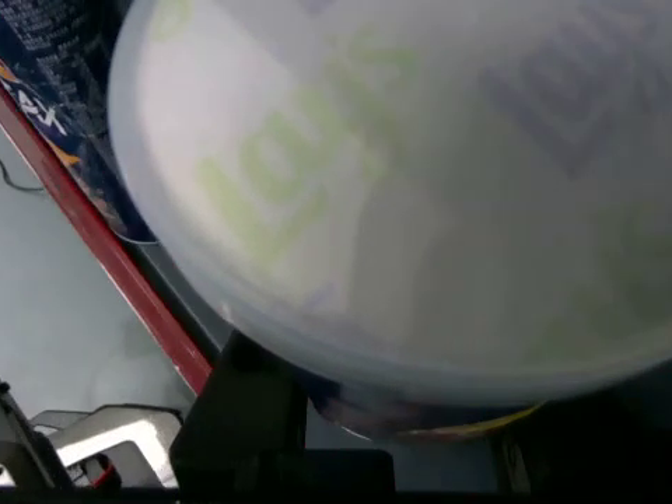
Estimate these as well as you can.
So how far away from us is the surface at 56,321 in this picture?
About 119.9 cm.
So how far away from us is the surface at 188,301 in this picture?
About 31.3 cm.
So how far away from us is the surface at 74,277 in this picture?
About 124.3 cm.
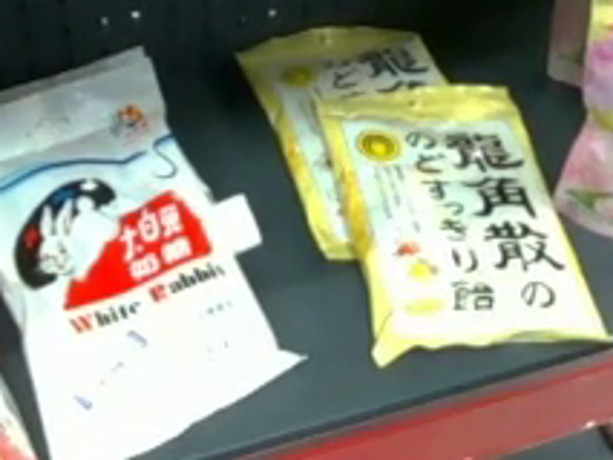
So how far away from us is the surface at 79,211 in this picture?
About 50.4 cm.
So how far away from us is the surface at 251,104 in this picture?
About 63.4 cm.
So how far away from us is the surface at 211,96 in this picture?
About 63.7 cm.
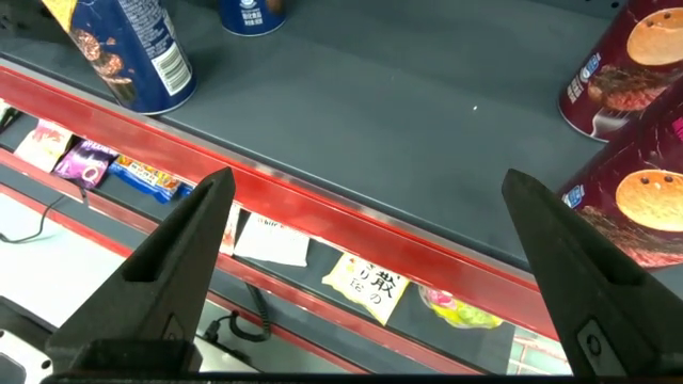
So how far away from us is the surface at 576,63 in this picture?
About 32.3 cm.
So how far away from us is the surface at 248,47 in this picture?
About 32.5 cm.
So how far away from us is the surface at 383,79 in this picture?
About 30.6 cm.
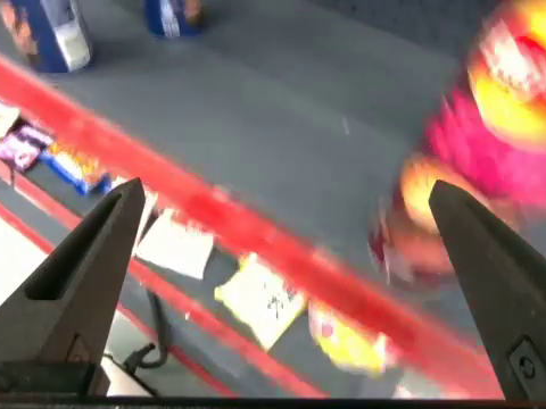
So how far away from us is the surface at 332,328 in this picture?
About 56.2 cm.
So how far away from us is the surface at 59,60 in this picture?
About 33.2 cm.
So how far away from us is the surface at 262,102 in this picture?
About 35.0 cm.
